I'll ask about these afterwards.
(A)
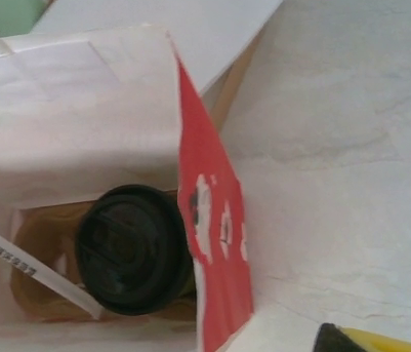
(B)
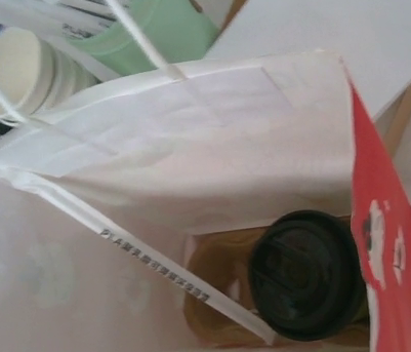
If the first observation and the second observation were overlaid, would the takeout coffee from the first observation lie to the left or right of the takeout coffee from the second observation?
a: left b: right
a
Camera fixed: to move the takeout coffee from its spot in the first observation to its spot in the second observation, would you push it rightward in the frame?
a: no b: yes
b
